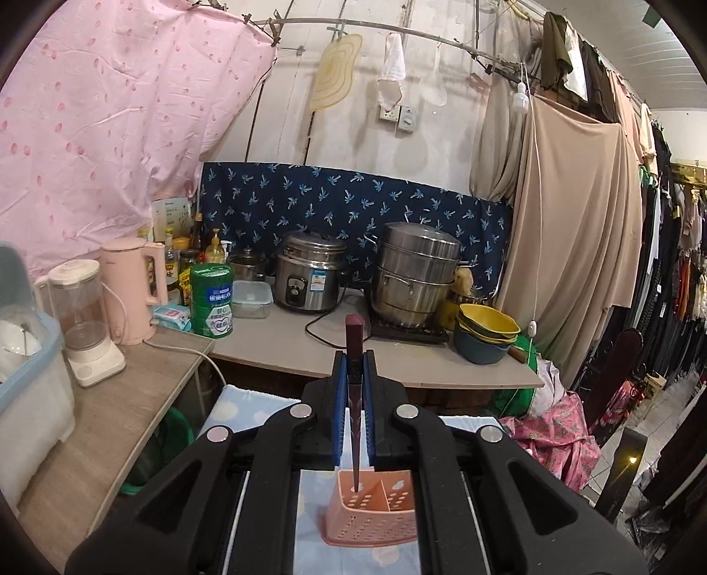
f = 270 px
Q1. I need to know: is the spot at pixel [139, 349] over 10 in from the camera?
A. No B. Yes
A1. B

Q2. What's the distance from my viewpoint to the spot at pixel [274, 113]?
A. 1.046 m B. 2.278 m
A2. A

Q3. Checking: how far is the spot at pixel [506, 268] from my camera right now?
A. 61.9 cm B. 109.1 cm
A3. B

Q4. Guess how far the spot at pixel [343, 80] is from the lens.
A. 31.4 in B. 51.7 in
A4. A

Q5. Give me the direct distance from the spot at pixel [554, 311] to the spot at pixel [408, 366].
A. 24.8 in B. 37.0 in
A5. B

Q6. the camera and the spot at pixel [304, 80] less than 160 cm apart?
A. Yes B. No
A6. A

